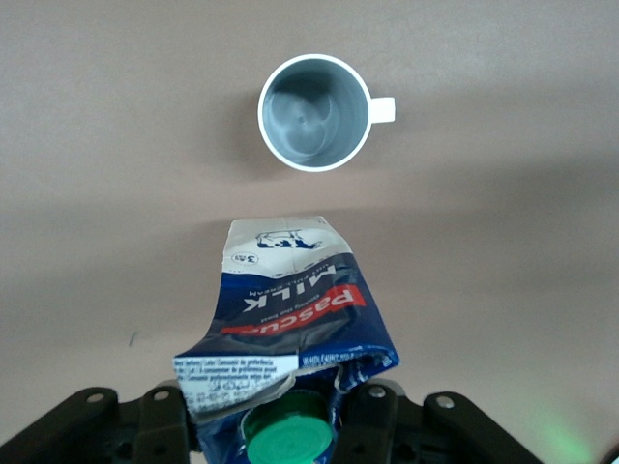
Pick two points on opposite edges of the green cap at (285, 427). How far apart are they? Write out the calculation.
Actual span ≈ 2.6 cm
Opposite edges: (242, 427), (330, 427)
Span in the image = 330 - 242 = 88 px
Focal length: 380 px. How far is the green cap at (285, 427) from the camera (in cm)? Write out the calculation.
Distance from the camera = focal length · actual span / span in the image = 380 · 2.6 / 88 = 11.2 cm
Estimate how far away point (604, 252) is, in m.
0.432
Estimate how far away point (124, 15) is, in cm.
31.4
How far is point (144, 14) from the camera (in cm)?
31.6
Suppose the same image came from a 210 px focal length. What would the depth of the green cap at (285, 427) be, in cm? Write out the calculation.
Distance from the camera = focal length · actual span / span in the image = 210 · 2.6 / 88 = 6.2 cm
